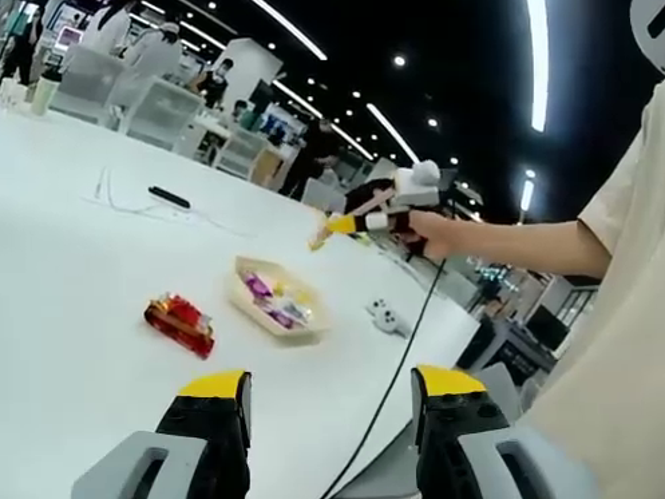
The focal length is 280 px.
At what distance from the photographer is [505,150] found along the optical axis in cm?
356.6

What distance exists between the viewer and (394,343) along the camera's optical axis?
26.51 inches

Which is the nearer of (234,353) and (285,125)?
(234,353)

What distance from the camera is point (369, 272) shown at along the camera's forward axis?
3.734ft

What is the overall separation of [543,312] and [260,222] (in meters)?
3.510

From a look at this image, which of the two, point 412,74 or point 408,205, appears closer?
point 408,205

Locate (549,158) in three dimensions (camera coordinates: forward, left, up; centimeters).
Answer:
(288.3, -296.7, 119.8)

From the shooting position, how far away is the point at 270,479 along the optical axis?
8.15 inches

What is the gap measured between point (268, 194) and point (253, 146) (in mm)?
2067

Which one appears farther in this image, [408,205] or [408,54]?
[408,54]

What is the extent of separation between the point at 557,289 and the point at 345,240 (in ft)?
18.071

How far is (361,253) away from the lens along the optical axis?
1361 millimetres

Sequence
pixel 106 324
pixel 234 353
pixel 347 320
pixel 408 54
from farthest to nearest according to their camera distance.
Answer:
pixel 408 54 → pixel 347 320 → pixel 234 353 → pixel 106 324

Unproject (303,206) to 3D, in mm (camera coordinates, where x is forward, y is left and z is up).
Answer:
(1573, 165, 239)

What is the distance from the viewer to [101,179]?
0.461 meters

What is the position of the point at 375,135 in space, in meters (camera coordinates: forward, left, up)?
(4.807, -0.783, 2.048)

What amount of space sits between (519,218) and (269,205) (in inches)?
200.23

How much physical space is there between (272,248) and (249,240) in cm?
7.1

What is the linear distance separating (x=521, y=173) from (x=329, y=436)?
4.818 m

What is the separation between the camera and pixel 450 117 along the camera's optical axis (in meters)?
3.808

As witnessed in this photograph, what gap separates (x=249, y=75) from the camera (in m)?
4.547

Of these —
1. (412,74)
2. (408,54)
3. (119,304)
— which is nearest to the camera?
(119,304)

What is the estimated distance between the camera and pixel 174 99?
139.1 centimetres
